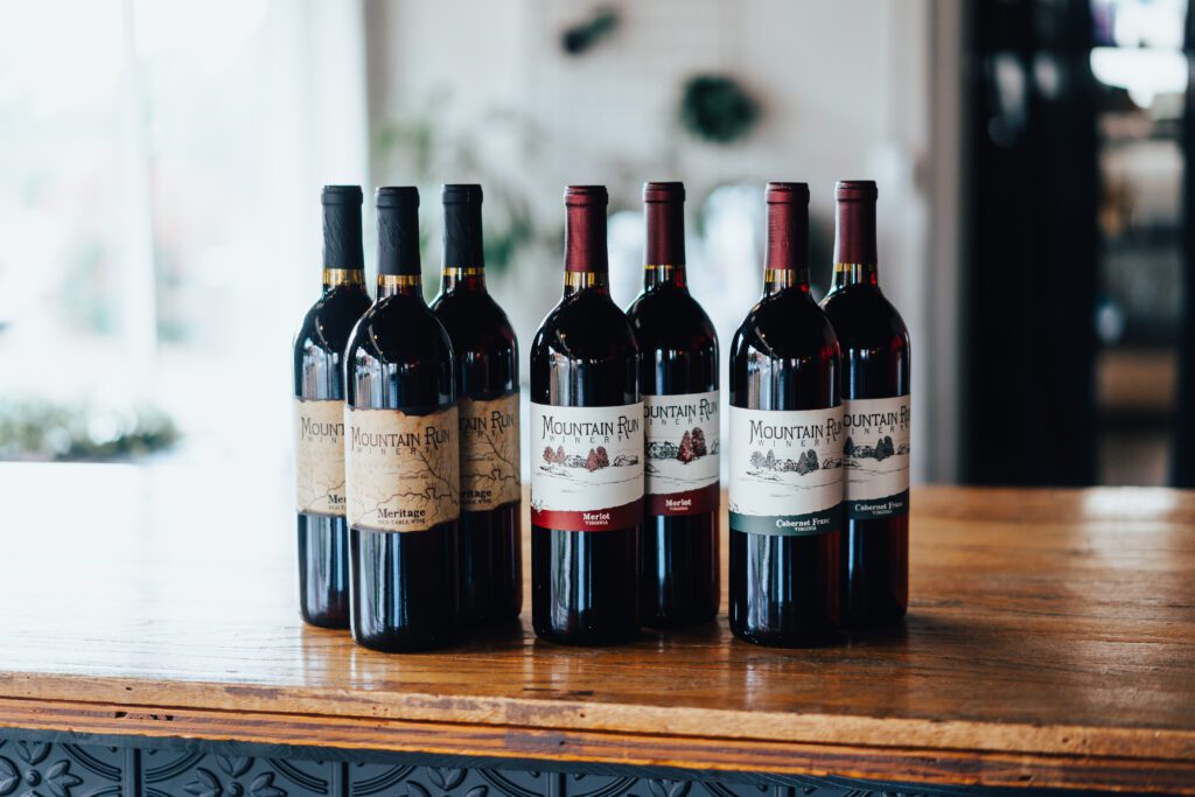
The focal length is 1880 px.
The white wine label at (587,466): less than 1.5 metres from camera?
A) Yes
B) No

A) Yes

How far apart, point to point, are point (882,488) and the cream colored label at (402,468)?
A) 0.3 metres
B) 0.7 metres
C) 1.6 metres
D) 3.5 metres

A) 0.3 metres

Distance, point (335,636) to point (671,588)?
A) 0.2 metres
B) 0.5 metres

A) 0.2 metres

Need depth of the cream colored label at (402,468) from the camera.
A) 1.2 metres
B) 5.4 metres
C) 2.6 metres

A) 1.2 metres

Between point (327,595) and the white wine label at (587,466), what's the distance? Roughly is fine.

0.2 metres.

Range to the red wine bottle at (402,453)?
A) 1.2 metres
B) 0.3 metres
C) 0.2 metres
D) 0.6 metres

A) 1.2 metres

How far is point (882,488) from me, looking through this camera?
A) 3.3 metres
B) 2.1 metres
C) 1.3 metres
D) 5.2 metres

C) 1.3 metres

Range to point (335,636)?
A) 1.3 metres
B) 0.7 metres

A) 1.3 metres

